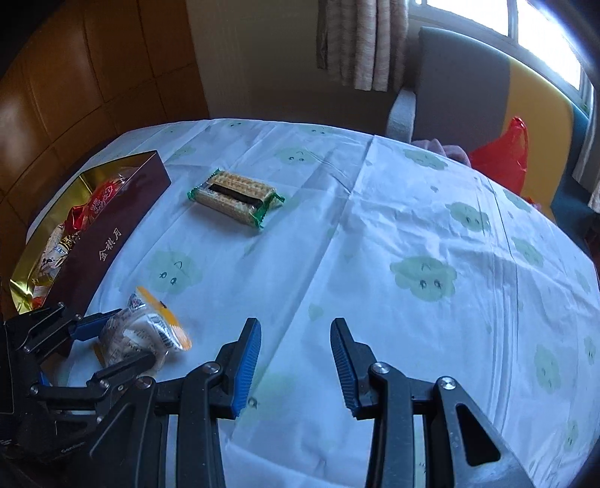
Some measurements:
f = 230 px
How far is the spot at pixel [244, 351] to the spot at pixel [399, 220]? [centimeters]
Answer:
19 cm.
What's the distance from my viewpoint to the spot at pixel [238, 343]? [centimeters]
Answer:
10 cm.
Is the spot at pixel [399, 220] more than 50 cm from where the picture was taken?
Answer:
No.
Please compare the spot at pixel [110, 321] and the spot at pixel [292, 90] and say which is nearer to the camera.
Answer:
The spot at pixel [110, 321].
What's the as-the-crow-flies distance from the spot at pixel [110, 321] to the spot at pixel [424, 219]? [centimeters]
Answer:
31 cm.
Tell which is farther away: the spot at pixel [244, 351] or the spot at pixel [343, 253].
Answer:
The spot at pixel [343, 253].
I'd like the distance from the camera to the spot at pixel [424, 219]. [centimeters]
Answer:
21 cm.
